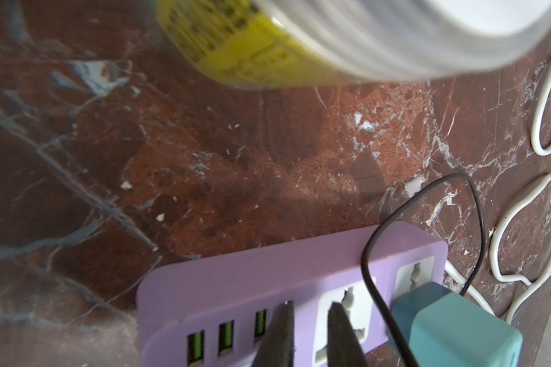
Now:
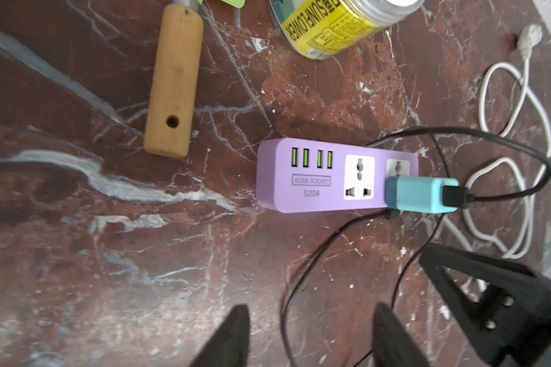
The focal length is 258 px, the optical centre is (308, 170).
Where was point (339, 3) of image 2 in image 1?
[256, 9]
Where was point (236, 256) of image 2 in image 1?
out of view
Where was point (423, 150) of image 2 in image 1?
[450, 196]
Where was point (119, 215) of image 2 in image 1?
out of view
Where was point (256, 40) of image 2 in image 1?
[91, 67]
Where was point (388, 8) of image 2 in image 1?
[454, 54]
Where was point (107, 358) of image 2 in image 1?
out of view
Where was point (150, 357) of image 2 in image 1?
out of view
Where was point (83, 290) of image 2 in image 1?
out of view
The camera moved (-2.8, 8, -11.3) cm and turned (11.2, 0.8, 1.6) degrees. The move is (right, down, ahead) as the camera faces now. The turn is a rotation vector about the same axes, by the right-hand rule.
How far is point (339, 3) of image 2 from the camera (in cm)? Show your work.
Match in image 1: (256, 9)
Lens distortion: small, but non-square pixels can throw off triangulation
Depth by eye ≈ 15.5 cm
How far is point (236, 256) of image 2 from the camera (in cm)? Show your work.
Match in image 1: out of view, so can't triangulate
Depth by eye ≈ 18.9 cm
